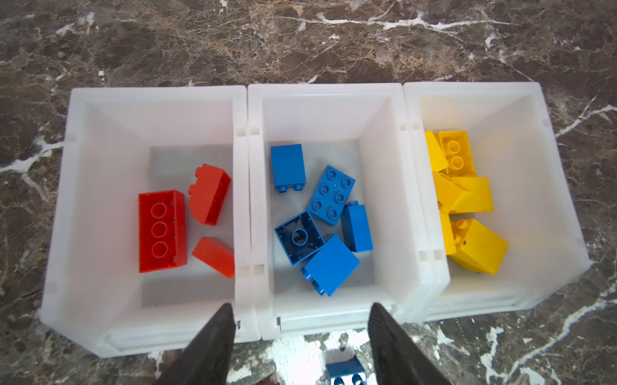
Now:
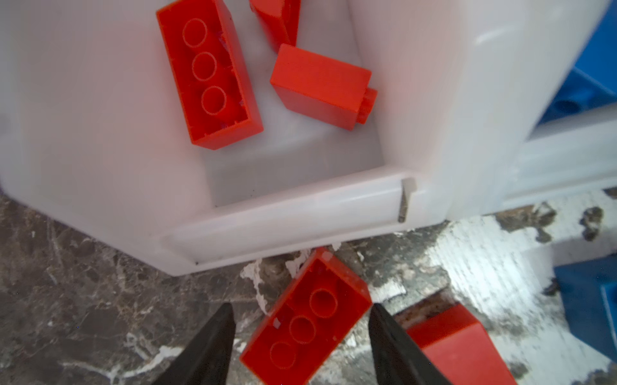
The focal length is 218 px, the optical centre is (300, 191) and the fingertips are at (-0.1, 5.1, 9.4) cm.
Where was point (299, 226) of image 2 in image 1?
[187, 336]
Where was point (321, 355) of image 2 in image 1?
out of view
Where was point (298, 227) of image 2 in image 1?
[187, 336]
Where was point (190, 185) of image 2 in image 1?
[129, 295]
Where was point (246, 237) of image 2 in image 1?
[156, 339]
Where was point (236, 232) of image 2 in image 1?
[151, 336]
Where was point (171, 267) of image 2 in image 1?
[102, 352]
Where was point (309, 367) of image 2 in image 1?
out of view
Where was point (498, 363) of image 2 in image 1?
out of view
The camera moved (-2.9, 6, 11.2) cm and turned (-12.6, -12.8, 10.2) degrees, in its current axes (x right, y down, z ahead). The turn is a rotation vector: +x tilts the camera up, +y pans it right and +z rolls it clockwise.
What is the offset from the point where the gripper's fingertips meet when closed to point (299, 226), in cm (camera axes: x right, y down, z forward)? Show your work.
Same point in image 1: (187, 336)
Lens distortion: small, but non-square pixels can throw off triangulation
Depth ≈ 8.3 cm
Right of the camera = (x − centre x) × depth ÷ focal length = (299 − 300) × 8.3 ÷ 218 = 0.0 cm
Down from the camera = (y − centre y) × depth ÷ focal length = (226 − 191) × 8.3 ÷ 218 = 1.3 cm
Offset = (right, down, depth) − fingertips = (0.0, 1.3, 8.3) − (-0.1, 5.1, 9.4) = (0.1, -3.8, -1.1) cm
Between the fingers? no
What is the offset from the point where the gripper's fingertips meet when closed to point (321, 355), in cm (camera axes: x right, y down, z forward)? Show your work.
Same point in image 1: out of view, so can't triangulate
Depth ≈ 10.2 cm
Right of the camera ≈ 1.0 cm
Down from the camera ≈ 7.2 cm
Offset = (right, down, depth) − fingertips = (1.0, 7.2, 10.2) − (-0.1, 5.1, 9.4) = (1.1, 2.1, 0.8) cm
Between the fingers? no
